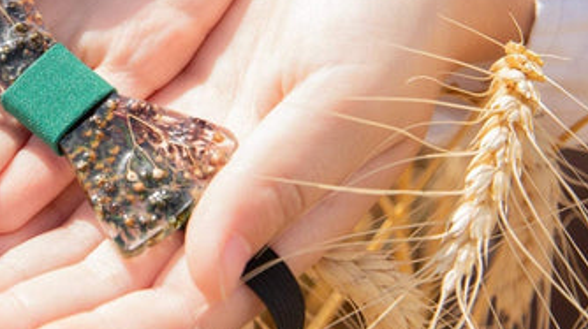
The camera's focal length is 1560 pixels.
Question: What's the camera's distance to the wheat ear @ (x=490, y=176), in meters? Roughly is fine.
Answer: 0.43 m from the camera.

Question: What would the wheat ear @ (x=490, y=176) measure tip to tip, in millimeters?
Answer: Best guess, 78 mm.

